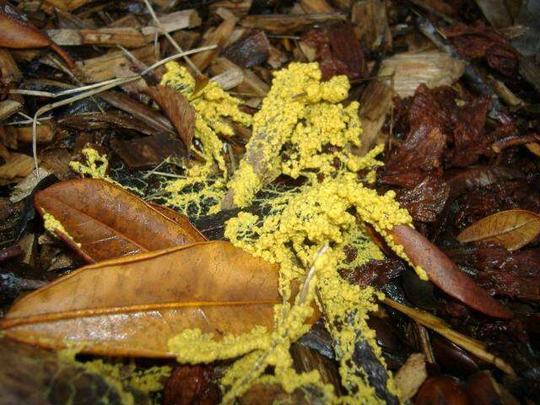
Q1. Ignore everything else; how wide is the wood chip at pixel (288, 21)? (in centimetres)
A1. 1.1

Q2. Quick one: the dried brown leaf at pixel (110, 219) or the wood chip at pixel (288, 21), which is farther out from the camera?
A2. wood chip

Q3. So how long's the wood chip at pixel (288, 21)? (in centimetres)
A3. 6.5

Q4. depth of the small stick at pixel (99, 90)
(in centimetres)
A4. 23.7

